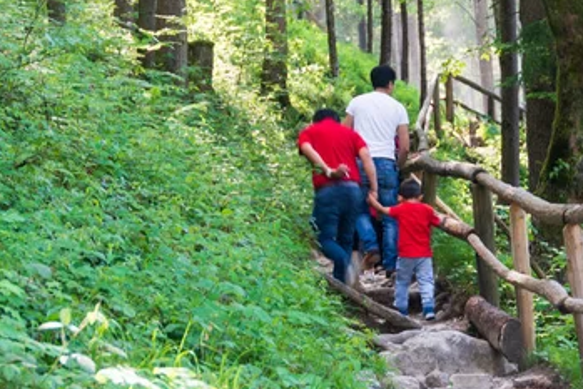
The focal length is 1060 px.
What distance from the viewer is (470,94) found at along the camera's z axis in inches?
3078

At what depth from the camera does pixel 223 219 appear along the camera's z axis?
894 cm

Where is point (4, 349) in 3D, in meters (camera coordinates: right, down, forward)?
(-1.11, 0.60, 4.17)

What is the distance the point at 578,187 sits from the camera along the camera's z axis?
38.0ft

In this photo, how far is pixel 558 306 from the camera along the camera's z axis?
6663 mm

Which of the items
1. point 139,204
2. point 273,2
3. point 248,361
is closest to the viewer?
point 248,361

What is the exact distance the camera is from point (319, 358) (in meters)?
6.11

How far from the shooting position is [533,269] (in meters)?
11.3

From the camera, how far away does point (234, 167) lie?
500 inches

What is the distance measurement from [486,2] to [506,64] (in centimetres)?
3315

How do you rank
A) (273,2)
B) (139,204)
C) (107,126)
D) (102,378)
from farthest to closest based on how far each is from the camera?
(273,2) > (107,126) > (139,204) > (102,378)

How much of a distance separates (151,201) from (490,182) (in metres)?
2.87

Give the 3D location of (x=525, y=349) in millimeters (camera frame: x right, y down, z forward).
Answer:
(1791, 1189, 8125)

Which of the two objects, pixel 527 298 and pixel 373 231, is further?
pixel 373 231

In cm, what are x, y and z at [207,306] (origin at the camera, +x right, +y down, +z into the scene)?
(-45, 61, 581)

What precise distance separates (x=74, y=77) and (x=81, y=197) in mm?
3915

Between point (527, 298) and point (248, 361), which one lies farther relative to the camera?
point (527, 298)

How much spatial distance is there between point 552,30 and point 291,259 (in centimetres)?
442

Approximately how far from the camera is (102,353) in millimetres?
4686

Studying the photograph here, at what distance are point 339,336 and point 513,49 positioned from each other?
23.4ft

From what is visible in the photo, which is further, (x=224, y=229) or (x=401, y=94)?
(x=401, y=94)

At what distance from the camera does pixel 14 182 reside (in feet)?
24.2

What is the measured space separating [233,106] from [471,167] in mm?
9492
